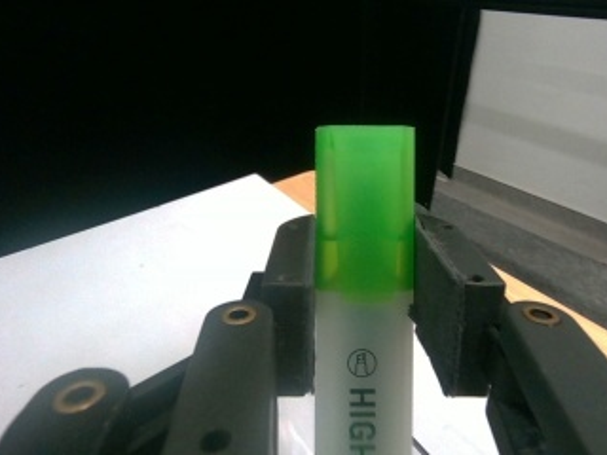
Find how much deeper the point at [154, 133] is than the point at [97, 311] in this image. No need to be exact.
465 millimeters
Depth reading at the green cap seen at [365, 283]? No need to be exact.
90 millimeters
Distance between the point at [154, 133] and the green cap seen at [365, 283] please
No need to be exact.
783 millimeters
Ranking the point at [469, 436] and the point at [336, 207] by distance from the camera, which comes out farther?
the point at [469, 436]
